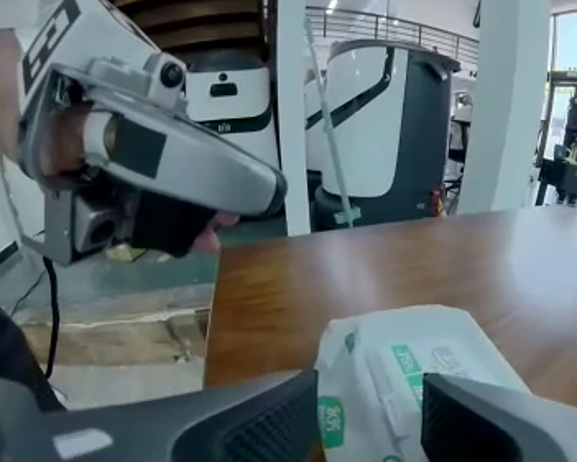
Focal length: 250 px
Question: Report the depth value at point (x=452, y=46).
Answer: approximately 190 inches

Question: Report the depth value at point (x=446, y=104).
Answer: approximately 41 inches

Question: Report the depth value at point (x=489, y=255).
Answer: approximately 12 inches

Question: Report the depth value at point (x=377, y=265).
Answer: approximately 12 inches

Question: Report the depth value at point (x=265, y=283).
Answer: approximately 12 inches

Question: Report the depth value at point (x=350, y=79).
Answer: approximately 44 inches

Question: Work out how far point (x=477, y=290) is from the camera's viewpoint.
Answer: approximately 9 inches

